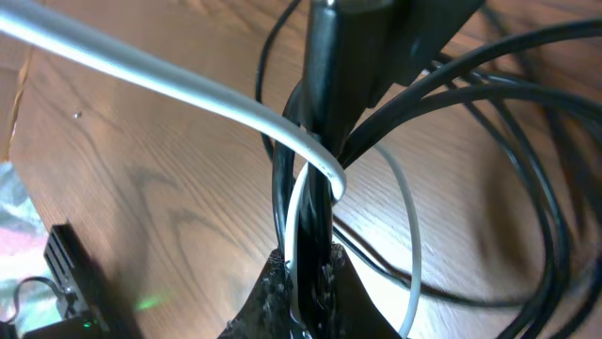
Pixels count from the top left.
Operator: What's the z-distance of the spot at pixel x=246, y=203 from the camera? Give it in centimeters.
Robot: 28.3
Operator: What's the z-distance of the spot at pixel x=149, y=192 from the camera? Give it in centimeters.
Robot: 37.1
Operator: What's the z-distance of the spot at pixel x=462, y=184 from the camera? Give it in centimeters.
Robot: 18.7
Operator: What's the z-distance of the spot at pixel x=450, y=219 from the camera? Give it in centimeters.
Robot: 19.0
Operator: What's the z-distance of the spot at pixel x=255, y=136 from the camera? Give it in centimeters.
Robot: 28.1
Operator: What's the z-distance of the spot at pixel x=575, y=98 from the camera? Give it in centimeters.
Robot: 15.7
